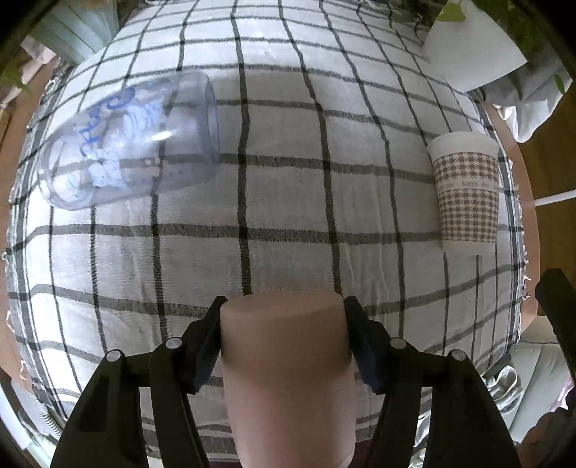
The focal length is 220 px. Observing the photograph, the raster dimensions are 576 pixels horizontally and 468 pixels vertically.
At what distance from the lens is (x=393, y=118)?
166mm

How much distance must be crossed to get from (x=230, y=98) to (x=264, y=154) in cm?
6.0

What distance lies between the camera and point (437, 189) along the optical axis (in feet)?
0.511

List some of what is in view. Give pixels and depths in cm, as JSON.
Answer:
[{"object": "plain pink cup", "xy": [288, 367], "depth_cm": 7.8}, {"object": "checked tablecloth", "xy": [288, 202], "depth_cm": 14.5}]

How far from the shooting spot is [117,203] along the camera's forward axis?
12.6 centimetres

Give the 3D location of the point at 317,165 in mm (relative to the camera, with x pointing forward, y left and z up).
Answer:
(150, -23, 56)

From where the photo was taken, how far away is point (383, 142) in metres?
0.161

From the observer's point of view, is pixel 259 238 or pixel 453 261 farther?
pixel 453 261

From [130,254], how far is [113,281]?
2.6cm

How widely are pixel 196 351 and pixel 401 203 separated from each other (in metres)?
0.170

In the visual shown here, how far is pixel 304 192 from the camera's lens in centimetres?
14.7

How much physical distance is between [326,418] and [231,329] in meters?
0.060

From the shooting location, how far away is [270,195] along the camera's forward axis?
0.143 m

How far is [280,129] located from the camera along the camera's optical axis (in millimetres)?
148

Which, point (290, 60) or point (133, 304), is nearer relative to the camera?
point (133, 304)

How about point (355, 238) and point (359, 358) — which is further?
point (355, 238)

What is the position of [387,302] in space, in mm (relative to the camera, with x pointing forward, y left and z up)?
(151, -77, -44)

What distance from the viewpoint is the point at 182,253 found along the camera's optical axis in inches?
5.20
